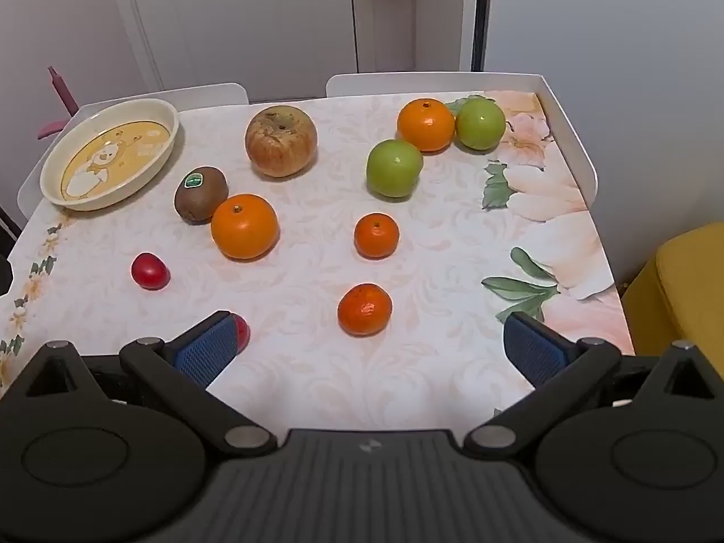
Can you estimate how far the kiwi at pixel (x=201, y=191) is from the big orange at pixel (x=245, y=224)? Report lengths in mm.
Somewhere around 72 mm.
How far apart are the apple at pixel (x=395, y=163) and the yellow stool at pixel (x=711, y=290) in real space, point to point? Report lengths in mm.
Approximately 750 mm.
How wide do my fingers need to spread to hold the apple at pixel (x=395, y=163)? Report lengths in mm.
Close to 47 mm.
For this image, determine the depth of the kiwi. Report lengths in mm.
Its depth is about 370 mm.
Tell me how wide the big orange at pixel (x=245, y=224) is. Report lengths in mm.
56 mm, roughly.
